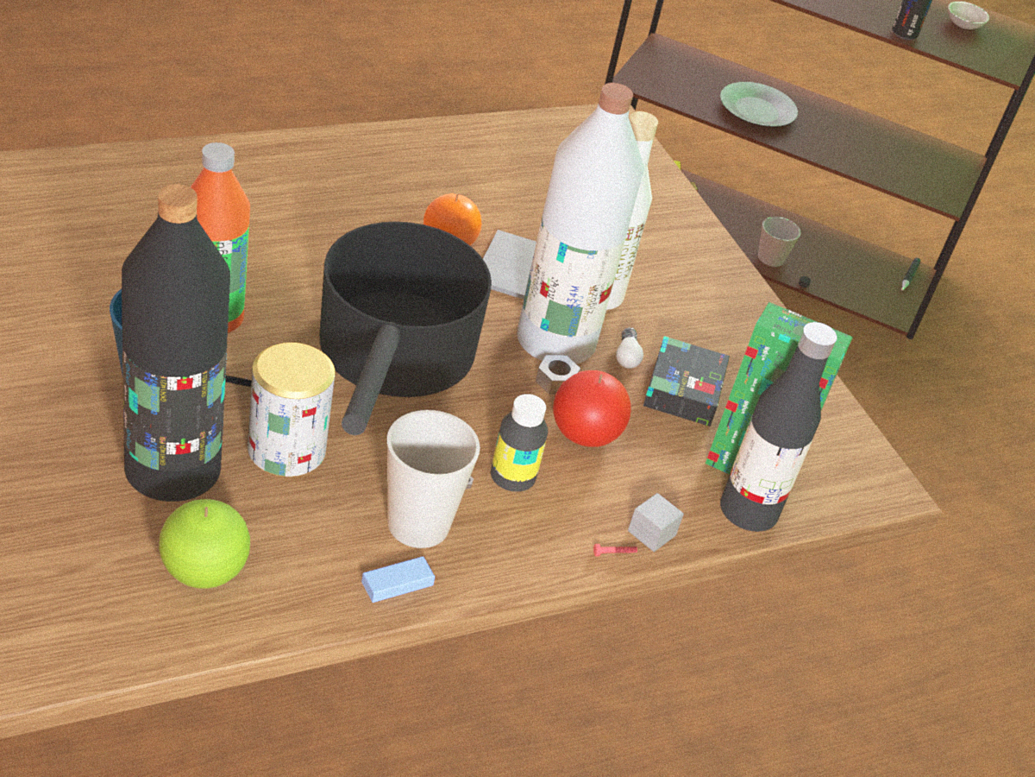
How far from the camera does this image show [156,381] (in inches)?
49.46

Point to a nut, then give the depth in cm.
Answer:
[553,369], 156.8 cm

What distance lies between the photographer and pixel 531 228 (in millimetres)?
1756

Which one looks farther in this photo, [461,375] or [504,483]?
[461,375]

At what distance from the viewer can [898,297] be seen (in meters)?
3.338

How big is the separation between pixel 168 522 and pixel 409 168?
0.679 metres

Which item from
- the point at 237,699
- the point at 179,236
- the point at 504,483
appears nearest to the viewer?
the point at 179,236

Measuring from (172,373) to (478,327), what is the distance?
14.27 inches

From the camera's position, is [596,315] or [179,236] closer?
[179,236]

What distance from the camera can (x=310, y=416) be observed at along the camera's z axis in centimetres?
135.2

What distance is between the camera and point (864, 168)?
10.225ft

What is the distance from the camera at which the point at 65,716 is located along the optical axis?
3.926ft

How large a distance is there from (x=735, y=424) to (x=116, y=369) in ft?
2.006

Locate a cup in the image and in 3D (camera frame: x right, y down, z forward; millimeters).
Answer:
(420,493), at (-85, 92, 1304)

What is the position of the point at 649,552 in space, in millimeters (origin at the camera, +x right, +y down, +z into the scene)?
(125, 155, 1410)

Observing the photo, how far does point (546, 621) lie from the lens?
2.506 meters

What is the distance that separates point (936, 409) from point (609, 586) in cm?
188.7

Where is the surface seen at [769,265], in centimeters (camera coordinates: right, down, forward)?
(56.6, -27.6, 334.3)

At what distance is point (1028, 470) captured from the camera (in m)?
2.995
